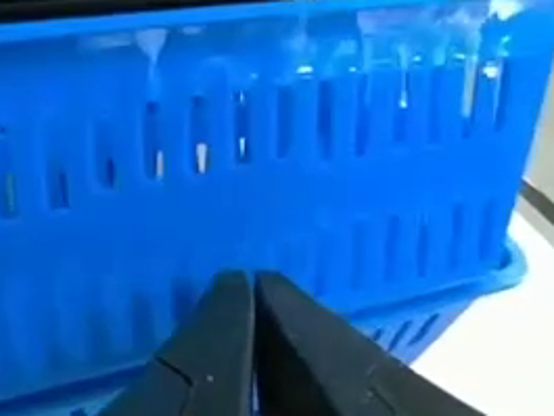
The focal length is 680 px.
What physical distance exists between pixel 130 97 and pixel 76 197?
0.019 metres

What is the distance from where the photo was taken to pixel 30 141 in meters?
0.104

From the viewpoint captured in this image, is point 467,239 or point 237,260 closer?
point 237,260

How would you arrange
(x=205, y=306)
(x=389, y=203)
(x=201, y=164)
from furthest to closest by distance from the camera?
1. (x=389, y=203)
2. (x=201, y=164)
3. (x=205, y=306)

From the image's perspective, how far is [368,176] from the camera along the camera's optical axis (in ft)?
0.449

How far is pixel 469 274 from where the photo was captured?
0.521ft

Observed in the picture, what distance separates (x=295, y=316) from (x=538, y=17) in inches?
3.40

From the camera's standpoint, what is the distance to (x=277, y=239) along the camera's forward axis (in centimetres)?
13.4

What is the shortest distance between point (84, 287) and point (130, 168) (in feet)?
0.078

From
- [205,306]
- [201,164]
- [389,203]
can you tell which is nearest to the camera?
[205,306]

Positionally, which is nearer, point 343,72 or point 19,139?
point 19,139

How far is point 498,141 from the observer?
14.7 cm

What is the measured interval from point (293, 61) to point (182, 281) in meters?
0.045

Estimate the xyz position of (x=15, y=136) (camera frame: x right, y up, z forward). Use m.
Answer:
(-0.041, 0.011, 0.102)

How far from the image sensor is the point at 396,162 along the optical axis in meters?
0.138

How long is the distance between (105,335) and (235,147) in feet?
0.140

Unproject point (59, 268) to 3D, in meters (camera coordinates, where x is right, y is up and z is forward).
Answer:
(-0.038, -0.011, 0.116)

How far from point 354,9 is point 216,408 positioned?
7.9 centimetres

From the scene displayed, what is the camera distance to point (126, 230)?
118 millimetres

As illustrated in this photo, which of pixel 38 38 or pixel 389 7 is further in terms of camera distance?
pixel 389 7

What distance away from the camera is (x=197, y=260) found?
5.01 inches

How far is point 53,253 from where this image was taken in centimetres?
11.4

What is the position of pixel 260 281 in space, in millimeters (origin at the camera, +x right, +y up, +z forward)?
(-3, -11, 100)
